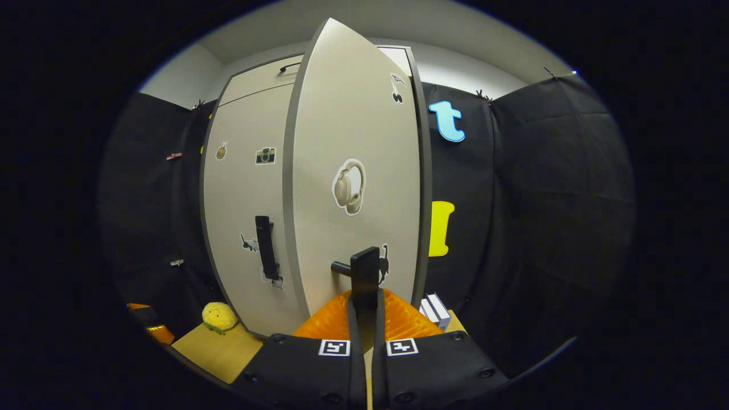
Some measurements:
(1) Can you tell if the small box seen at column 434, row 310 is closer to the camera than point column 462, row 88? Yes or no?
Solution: yes
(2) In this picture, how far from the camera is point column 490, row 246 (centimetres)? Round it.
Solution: about 73cm
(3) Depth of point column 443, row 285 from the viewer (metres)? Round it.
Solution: about 0.77m
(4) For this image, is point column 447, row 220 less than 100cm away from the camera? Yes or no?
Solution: yes
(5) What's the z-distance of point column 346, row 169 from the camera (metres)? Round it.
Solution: about 0.15m
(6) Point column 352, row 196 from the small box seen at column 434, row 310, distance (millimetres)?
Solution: about 399mm
